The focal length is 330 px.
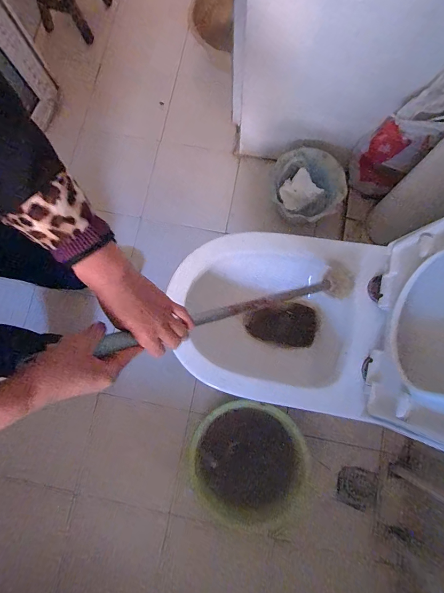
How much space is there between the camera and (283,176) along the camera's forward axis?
3.356ft

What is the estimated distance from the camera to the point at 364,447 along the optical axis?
99.8 cm

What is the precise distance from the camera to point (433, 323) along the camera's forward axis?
478 millimetres

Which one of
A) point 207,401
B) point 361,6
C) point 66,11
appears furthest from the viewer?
point 66,11

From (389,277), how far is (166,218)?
758mm

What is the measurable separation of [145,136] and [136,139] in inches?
1.46

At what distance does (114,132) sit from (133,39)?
1.148 feet

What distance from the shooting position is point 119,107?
1.227 m

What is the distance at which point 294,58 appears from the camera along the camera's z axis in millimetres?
858

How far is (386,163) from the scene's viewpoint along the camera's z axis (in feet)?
3.087

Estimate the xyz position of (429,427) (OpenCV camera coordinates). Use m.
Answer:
(0.282, 0.178, 0.448)

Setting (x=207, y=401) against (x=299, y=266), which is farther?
(x=207, y=401)

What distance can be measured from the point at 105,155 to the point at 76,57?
0.379 metres

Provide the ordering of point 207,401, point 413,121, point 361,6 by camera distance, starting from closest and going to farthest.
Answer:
point 361,6 → point 413,121 → point 207,401

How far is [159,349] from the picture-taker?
436 mm

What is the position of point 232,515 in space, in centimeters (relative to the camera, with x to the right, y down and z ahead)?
(3.0, 59.1, 88.8)

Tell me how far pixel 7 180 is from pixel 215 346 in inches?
22.10

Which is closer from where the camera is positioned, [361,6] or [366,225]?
[361,6]

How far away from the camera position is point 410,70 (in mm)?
748

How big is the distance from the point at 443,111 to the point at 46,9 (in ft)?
4.225

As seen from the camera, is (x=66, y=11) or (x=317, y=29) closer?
(x=317, y=29)

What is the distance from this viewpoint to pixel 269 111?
3.295ft

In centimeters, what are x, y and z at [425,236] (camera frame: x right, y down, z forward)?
(33.1, -9.8, 53.6)
